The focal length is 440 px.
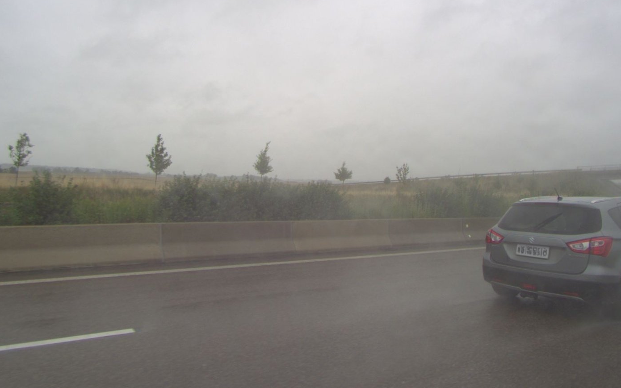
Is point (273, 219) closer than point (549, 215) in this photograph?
No

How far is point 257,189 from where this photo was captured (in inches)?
462

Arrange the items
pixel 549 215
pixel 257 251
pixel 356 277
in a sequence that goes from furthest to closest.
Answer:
pixel 257 251 > pixel 356 277 > pixel 549 215

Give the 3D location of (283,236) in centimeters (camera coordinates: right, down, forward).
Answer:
(-75, 110, 1166)

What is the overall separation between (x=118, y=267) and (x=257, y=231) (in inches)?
139

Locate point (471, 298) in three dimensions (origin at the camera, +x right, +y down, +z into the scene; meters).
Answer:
(1.64, 1.03, 4.69)

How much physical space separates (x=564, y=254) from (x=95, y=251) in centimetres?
815

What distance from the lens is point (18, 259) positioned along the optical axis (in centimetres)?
797

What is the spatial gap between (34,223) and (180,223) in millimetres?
2995

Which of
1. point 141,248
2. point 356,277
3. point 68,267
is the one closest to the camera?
point 356,277

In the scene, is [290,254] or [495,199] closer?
[495,199]

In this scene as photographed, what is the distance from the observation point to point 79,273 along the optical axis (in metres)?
8.26

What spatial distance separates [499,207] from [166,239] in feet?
23.7

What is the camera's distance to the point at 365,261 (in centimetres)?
530

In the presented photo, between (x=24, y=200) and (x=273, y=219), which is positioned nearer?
(x=24, y=200)

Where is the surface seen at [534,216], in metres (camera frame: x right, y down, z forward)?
(2.23, 0.22, 4.62)

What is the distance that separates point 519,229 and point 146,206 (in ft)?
27.3

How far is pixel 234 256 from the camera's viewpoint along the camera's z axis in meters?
10.6

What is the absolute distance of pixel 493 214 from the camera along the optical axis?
4.82 m

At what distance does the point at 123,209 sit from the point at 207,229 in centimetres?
198

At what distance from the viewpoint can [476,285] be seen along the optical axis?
15.5 feet

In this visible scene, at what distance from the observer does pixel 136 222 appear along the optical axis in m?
9.43

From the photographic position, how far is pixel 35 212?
8686 mm
